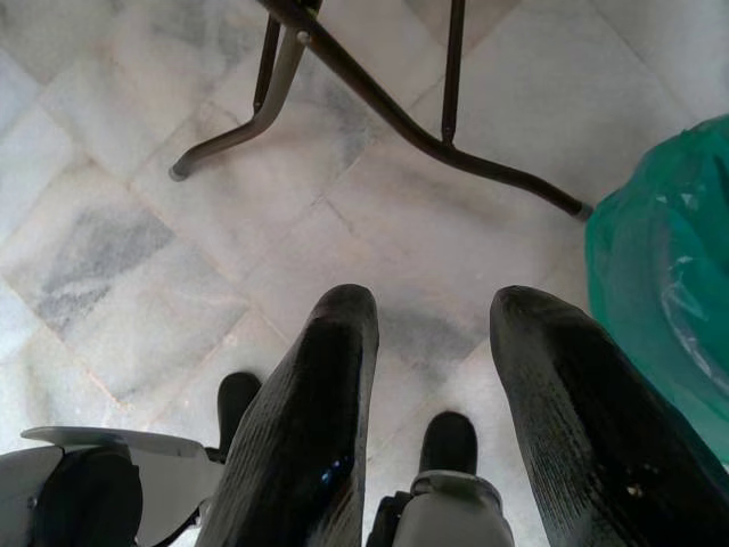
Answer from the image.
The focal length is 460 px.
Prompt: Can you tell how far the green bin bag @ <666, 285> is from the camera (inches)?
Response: around 14.1 in

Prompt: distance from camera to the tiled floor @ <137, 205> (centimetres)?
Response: around 76.4 cm

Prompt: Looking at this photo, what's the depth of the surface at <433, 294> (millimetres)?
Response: around 665 mm

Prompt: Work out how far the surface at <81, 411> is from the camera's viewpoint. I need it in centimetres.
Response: around 70.4 cm

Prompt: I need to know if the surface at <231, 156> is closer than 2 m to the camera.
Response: yes

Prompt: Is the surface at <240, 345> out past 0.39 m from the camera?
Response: yes

